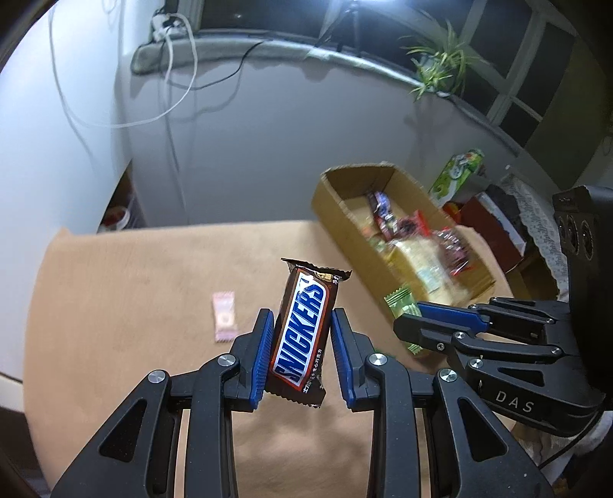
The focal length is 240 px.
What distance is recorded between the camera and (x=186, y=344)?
0.194 metres

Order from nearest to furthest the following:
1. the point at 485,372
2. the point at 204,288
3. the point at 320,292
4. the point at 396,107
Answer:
1. the point at 485,372
2. the point at 320,292
3. the point at 204,288
4. the point at 396,107

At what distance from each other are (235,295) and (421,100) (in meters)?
0.727

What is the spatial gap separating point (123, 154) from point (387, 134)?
76.9cm

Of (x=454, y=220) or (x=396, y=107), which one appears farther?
(x=454, y=220)

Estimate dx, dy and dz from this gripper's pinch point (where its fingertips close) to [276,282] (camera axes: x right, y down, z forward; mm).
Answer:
(-27, -4, 125)

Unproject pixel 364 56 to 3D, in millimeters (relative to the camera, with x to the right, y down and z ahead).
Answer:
(174, -558, 469)

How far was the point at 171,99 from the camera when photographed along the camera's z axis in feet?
1.373

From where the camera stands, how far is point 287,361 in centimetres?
10.0

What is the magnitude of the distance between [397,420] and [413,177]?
927 millimetres

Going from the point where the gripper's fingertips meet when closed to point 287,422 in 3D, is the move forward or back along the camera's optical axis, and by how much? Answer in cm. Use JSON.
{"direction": "forward", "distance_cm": 4.4}

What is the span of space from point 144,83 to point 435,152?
3.091 feet

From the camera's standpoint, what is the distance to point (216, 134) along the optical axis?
540mm

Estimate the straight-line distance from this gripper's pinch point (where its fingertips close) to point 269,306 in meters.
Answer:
0.115

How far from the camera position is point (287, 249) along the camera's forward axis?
0.934 feet

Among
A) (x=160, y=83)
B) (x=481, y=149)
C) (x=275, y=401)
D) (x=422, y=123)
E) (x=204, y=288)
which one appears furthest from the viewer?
(x=481, y=149)

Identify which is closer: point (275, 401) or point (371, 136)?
point (275, 401)

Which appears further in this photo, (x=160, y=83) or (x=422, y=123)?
(x=422, y=123)

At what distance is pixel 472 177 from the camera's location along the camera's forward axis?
0.690 meters

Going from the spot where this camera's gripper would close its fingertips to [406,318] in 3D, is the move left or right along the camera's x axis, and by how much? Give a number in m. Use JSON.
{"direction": "right", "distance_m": 0.069}

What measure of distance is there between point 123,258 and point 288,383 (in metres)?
0.247

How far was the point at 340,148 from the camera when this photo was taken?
65.9 cm

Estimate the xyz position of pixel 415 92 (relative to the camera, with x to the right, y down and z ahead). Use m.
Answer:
(0.329, -0.470, 0.504)

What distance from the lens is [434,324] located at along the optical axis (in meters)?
0.125

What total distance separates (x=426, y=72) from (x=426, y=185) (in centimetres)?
52.6

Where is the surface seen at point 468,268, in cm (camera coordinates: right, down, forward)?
(21.8, 1.8, 25.3)

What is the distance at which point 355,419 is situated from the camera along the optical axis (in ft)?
0.608
